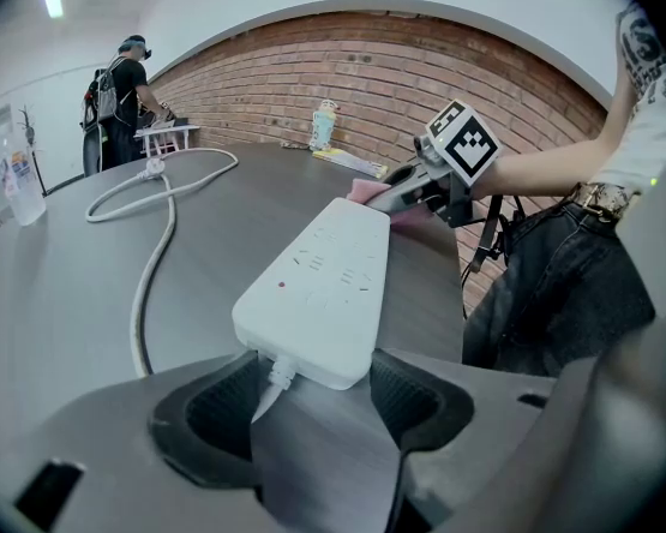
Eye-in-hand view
How far would I have to move to get from the point at (323, 149) to the strip at (321, 273) in a straight line (cm)? A rough figure will do. Answer: 76
Say the depth of the point at (330, 315). Measure in cm. A rough figure will do. Answer: 11
Tell me how far into the scene the strip at (321, 273) sits, measured from the camera. Measure in cm. A rough figure will do. Answer: 13
Could you estimate how far the point at (287, 269) is from the camera (cm)? A rough figure will do. Answer: 13
Find which of the point at (323, 149) and the point at (383, 359) lies farther from the camera. Answer: point at (323, 149)
